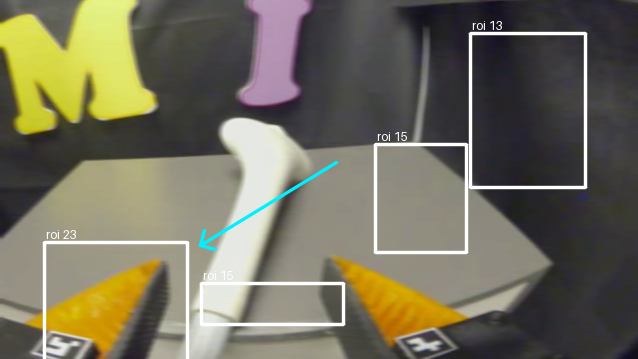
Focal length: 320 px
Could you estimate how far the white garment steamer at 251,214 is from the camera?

around 225 mm

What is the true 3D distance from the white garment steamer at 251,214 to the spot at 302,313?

around 88 mm

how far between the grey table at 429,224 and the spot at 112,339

around 269 mm

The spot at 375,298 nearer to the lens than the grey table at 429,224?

yep

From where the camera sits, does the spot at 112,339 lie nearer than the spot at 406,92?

yep

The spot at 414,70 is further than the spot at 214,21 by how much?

around 90 mm

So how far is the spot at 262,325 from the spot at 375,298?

around 98 mm

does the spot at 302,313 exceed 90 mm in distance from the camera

yep

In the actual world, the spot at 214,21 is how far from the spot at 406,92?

around 434 mm

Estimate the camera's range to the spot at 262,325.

around 183 mm

